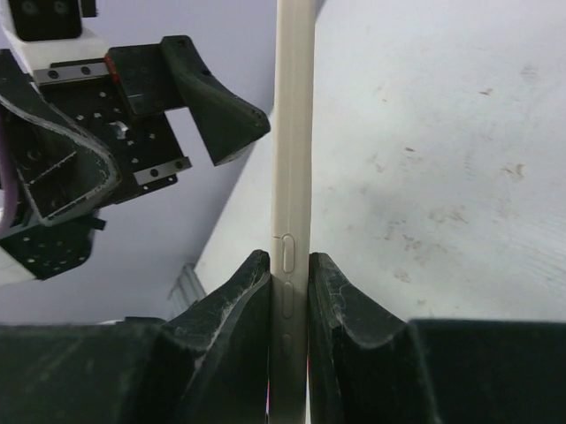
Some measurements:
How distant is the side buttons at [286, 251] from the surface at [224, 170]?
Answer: 0.699 m.
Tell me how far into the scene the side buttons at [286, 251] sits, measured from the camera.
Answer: 0.112 m.
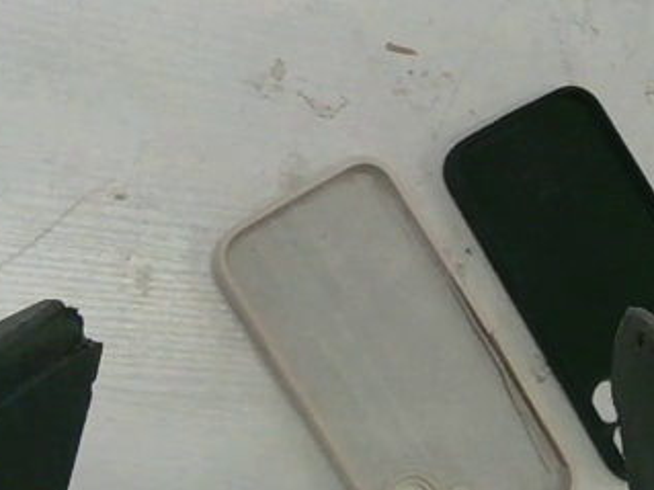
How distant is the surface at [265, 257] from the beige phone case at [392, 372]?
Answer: 0.062 m.
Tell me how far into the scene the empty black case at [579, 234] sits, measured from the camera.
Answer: 0.349 m.
